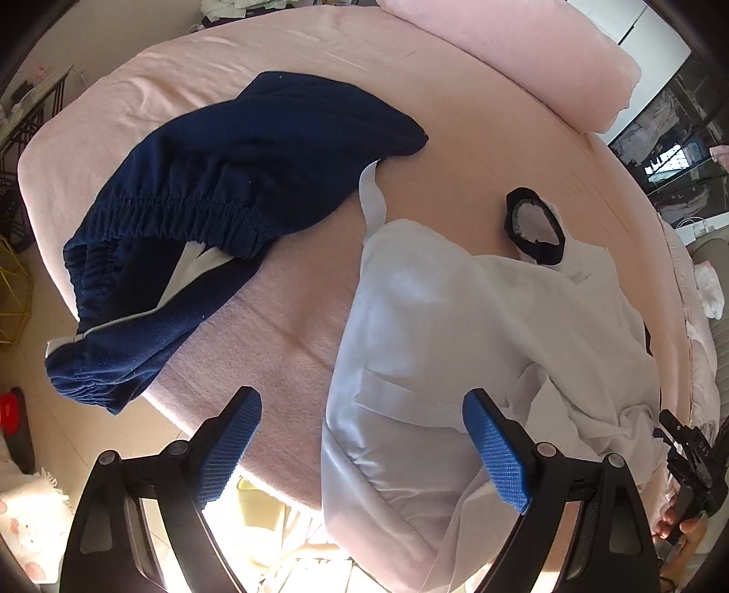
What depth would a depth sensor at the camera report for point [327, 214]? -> 16.5cm
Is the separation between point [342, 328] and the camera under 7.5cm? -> Nope
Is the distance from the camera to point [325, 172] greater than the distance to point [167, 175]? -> Yep
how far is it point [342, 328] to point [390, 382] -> 3.8cm
